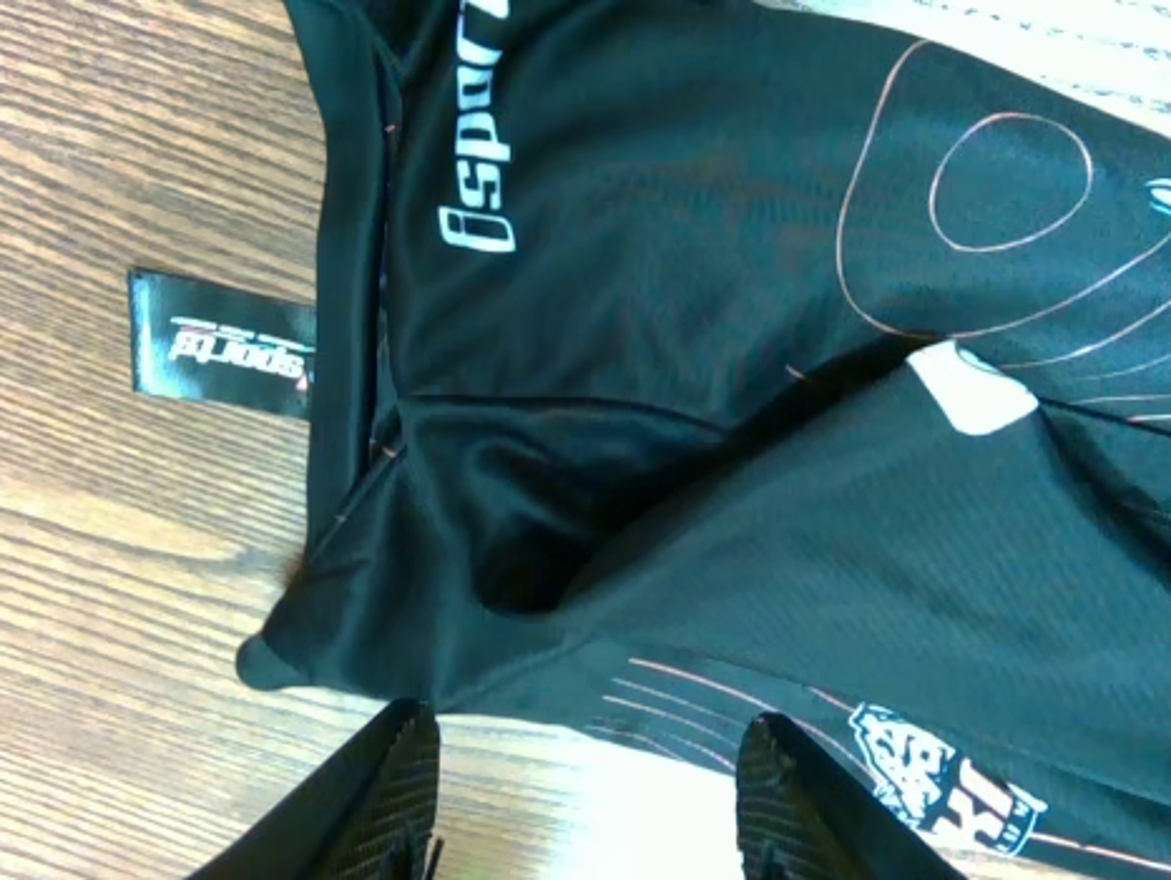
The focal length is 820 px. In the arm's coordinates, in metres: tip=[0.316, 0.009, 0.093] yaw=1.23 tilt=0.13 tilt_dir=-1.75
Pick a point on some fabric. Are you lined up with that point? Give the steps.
Fabric: at (850, 393)
Going straight down, the gripper lands at: (644, 412)
Error right in the picture ≈ 0.043 m
Error up in the picture ≈ 0.008 m
Picture right, in the arm's axes = (cos(yaw), sin(yaw)) = (cos(1.23), sin(1.23)) = (0.334, 0.942)
Picture up, in the arm's axes = (-sin(yaw), cos(yaw)) = (-0.942, 0.334)
Move = error right · picture right + error up · picture up = 0.043 · (0.334, 0.942) + 0.008 · (-0.942, 0.334) = (0.007, 0.043) m
Target = tip + move = (0.316, 0.009) + (0.007, 0.043) = (0.323, 0.052) m
Length of the move = √(0.007² + 0.043²) = 0.044 m
Lined up (within 0.02 m)? 0.044 ≥ 0.02, so no
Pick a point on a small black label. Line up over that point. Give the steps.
Small black label: at (224, 340)
Going straight down, the gripper lands at: (644, 412)
Error right in the picture ≈ -0.099 m
Error up in the picture ≈ 0.009 m
Picture right, in the arm's axes = (cos(yaw), sin(yaw)) = (cos(1.23), sin(1.23)) = (0.334, 0.942)
Picture up, in the arm's axes = (-sin(yaw), cos(yaw)) = (-0.942, 0.334)
Move = error right · picture right + error up · picture up = -0.099 · (0.334, 0.942) + 0.009 · (-0.942, 0.334) = (-0.042, -0.090) m
Target = tip + move = (0.316, 0.009) + (-0.042, -0.090) = (0.274, -0.081) m
Length of the move = √((-0.042)² + (-0.090)²) = 0.099 m
Already lined up (within 0.02 m)? 0.099 ≥ 0.02, so no
